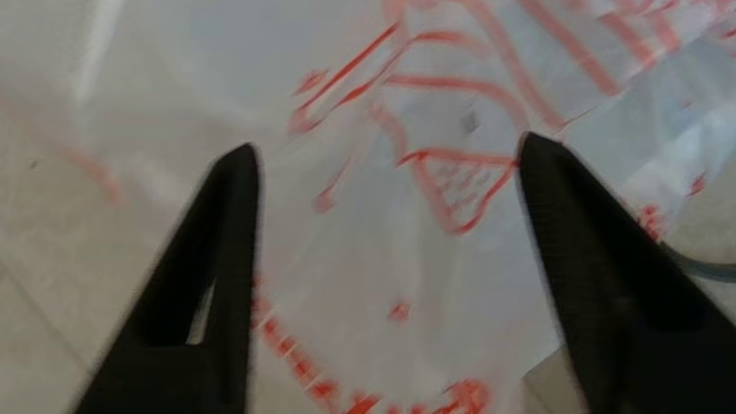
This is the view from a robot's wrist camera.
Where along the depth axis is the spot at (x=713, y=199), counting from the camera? Maybe 55.4 centimetres.
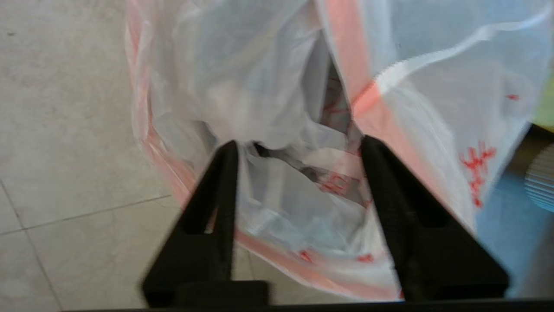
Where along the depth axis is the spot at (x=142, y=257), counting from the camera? Maybe 46.1 centimetres.
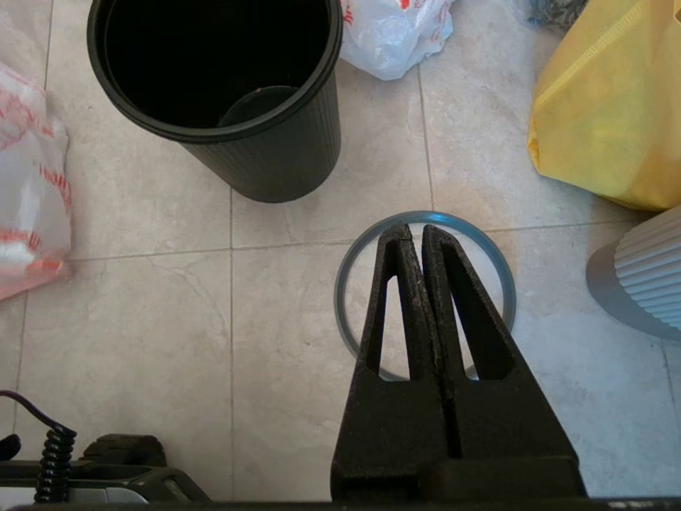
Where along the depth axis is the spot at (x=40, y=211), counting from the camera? Maybe 68.3 centimetres.
